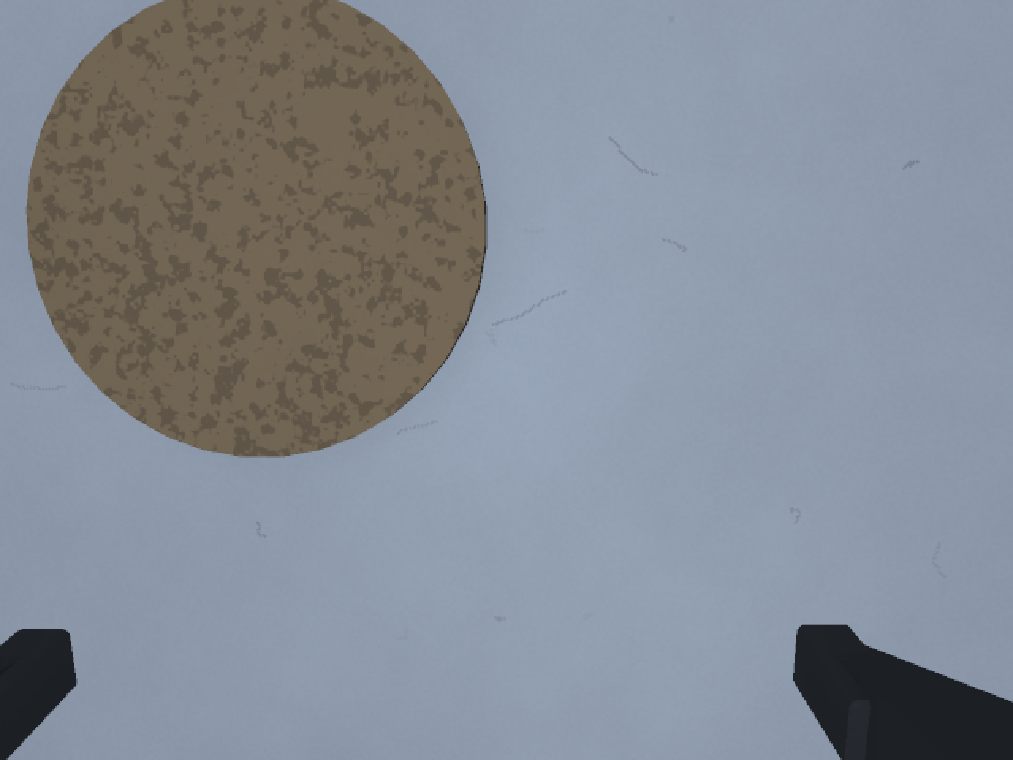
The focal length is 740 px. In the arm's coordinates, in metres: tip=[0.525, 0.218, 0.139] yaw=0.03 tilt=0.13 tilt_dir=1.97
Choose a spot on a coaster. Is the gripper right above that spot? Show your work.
Coaster: at (257, 222)
Where the gripper would land: (477, 521)
Error right in the image ≈ -0.041 m
Error up in the image ≈ 0.059 m
Image right, in the arm's axes = (cos(yaw), sin(yaw)) = (cos(0.03), sin(0.03)) = (1.000, 0.030)
Image up, in the arm's axes = (-sin(yaw), cos(yaw)) = (-0.030, 1.000)
Move = error right · image right + error up · image up = -0.041 · (1.000, 0.030) + 0.059 · (-0.030, 1.000) = (-0.043, 0.058) m
Goal = tip + move = (0.525, 0.218) + (-0.043, 0.058) = (0.482, 0.276) m
Length of the move = √((-0.043)² + 0.058²) = 0.072 m
Lined up (within 0.02 m)? 0.072 ≥ 0.02, so no
